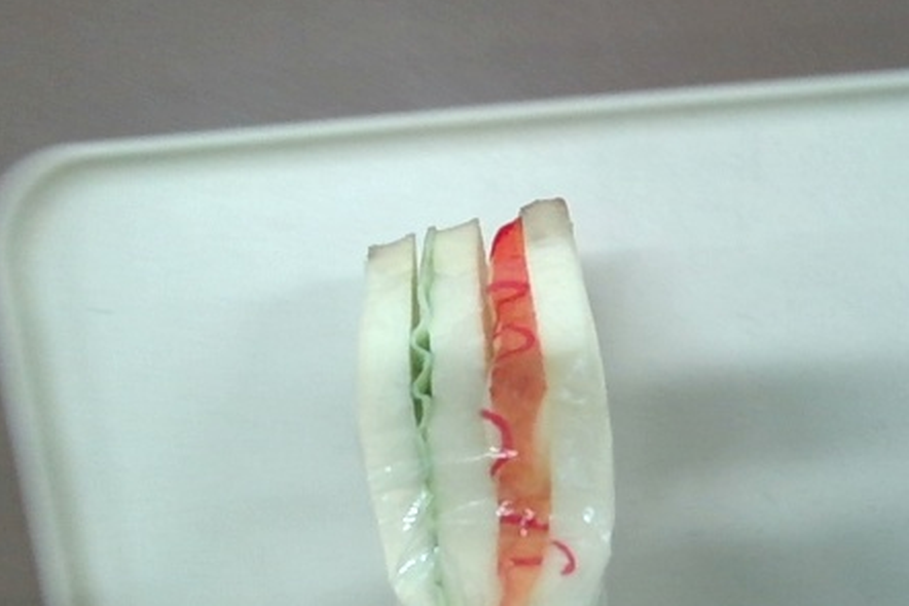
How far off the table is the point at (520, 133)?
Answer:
About 0 mm.
